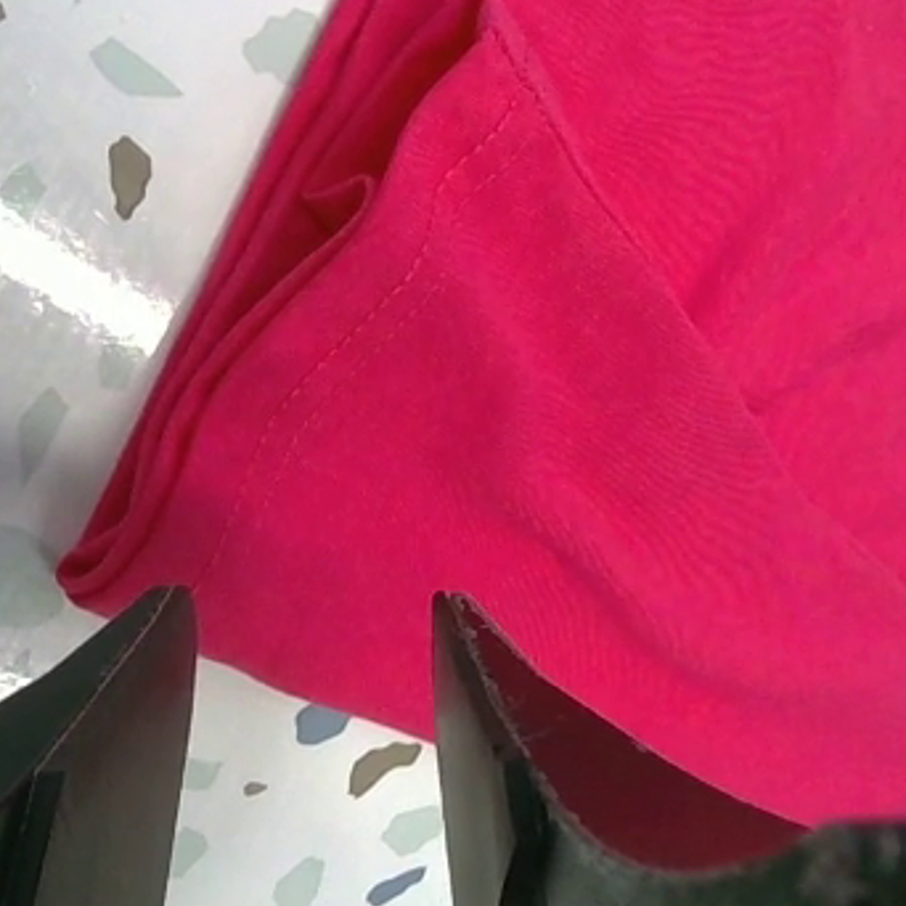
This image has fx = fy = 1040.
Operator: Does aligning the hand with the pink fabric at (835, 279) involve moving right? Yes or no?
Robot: yes
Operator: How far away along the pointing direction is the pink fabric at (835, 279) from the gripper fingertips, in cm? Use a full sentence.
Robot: For the fingertips to be even with the pink fabric at (835, 279), the arm must advance 13.4 centimeters.
